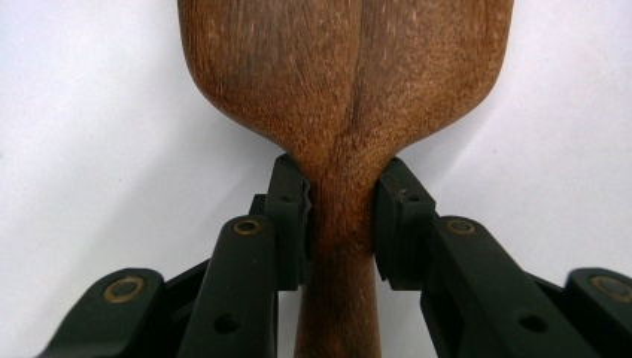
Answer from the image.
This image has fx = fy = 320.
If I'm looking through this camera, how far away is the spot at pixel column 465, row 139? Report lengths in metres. 0.112
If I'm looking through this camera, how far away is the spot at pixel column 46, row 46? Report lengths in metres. 0.112
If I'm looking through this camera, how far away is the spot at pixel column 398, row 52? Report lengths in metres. 0.070
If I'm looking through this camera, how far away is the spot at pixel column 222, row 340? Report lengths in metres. 0.045
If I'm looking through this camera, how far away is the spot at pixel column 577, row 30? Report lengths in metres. 0.111
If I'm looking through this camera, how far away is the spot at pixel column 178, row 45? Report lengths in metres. 0.111
